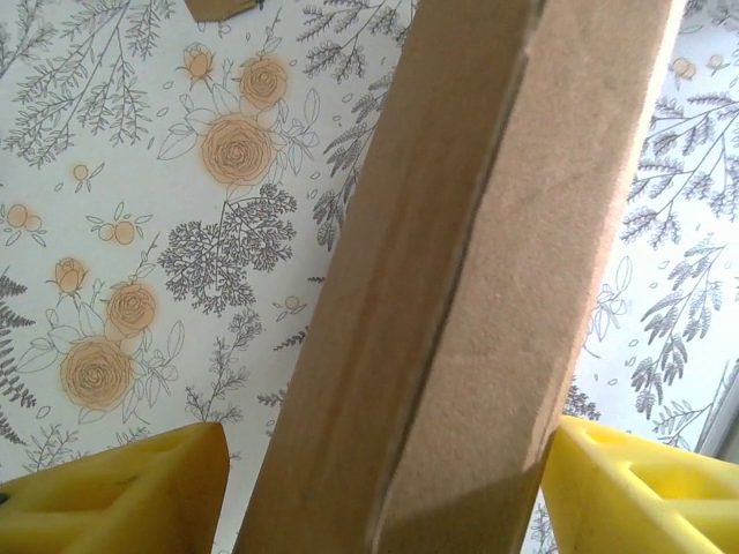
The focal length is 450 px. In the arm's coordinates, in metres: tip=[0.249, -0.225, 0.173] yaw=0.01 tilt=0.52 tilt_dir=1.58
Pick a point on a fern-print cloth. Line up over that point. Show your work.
Fern-print cloth: pixel (183, 156)
Going straight down, the gripper lands at: (382, 442)
Offset right in the picture ≈ -0.110 m
Offset up in the picture ≈ 0.115 m
Picture right, in the arm's axes = (cos(yaw), sin(yaw)) = (cos(0.01), sin(0.01)) = (1.000, 0.010)
Picture up, in the arm's axes = (-sin(yaw), cos(yaw)) = (-0.010, 1.000)
Move = offset right × picture right + offset up × picture up = -0.110 × (1.000, 0.010) + 0.115 × (-0.010, 1.000) = (-0.111, 0.114) m
Target = tip + move = (0.249, -0.225) + (-0.111, 0.114) = (0.138, -0.111) m
Distance to move = √((-0.111)² + 0.114²) = 0.159 m
Already lined up (within 0.02 m)? 0.159 ≥ 0.02, so no
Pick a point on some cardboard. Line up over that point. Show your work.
Cardboard: pixel (486, 311)
Going straight down, the gripper lands at: (382, 442)
Offset right in the picture ≈ 0.016 m
Offset up in the picture ≈ 0.028 m
Picture right, in the arm's axes = (cos(yaw), sin(yaw)) = (cos(0.01), sin(0.01)) = (1.000, 0.010)
Picture up, in the arm's axes = (-sin(yaw), cos(yaw)) = (-0.010, 1.000)
Move = offset right × picture right + offset up × picture up = 0.016 × (1.000, 0.010) + 0.028 × (-0.010, 1.000) = (0.016, 0.028) m
Target = tip + move = (0.249, -0.225) + (0.016, 0.028) = (0.265, -0.197) m
Distance to move = √(0.016² + 0.028²) = 0.032 m
Already lined up (within 0.02 m)? 0.032 ≥ 0.02, so no
